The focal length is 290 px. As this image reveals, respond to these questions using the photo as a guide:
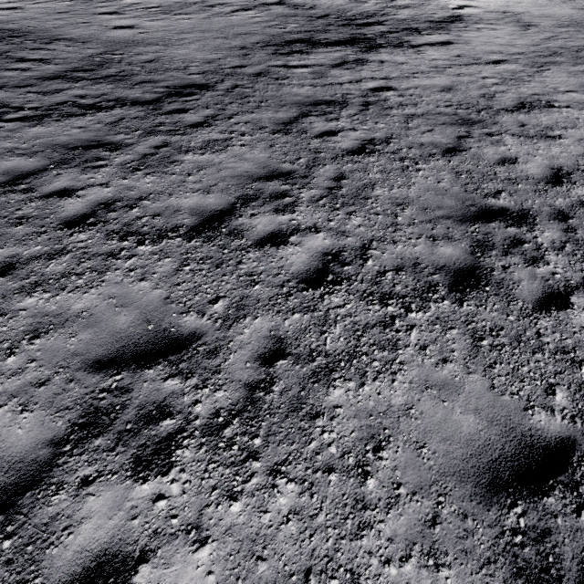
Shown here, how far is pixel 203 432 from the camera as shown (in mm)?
2924

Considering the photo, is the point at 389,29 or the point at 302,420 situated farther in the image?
the point at 389,29

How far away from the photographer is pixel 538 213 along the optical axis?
5367 millimetres

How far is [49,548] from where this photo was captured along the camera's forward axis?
7.77 ft

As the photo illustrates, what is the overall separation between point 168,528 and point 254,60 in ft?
44.0

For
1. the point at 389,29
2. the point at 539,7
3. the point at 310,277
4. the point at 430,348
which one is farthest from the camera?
the point at 539,7

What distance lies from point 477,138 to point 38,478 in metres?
9.96

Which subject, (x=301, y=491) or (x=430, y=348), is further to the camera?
(x=430, y=348)

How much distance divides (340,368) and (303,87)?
9.43 metres

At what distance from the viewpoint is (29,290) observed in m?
3.95

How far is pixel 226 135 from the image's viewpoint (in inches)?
279

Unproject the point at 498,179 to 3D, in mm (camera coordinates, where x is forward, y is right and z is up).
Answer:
(6090, 4310, 2350)

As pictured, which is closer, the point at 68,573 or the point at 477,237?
the point at 68,573

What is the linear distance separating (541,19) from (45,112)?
77.3 feet

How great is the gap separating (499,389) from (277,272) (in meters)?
3.07

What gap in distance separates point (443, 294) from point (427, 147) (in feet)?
15.0

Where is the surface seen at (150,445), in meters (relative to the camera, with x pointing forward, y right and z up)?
(2.84, -1.38, -1.50)

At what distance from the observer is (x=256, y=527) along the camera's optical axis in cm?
248

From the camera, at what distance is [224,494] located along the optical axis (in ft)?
8.60

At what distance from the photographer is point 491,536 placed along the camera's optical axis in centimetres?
248

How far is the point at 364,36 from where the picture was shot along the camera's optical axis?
13008 millimetres

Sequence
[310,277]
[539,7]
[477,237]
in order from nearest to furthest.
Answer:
[310,277], [477,237], [539,7]

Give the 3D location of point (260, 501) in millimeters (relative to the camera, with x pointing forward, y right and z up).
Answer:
(2596, -280, -1862)
